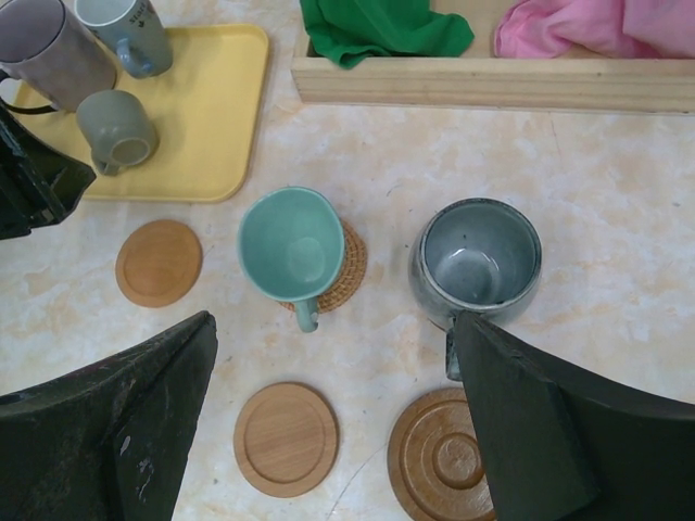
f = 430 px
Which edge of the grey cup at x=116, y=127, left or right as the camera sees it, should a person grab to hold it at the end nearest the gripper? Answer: right
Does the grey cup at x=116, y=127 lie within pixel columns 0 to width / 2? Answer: yes
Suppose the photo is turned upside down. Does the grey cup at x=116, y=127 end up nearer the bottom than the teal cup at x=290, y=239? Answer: yes
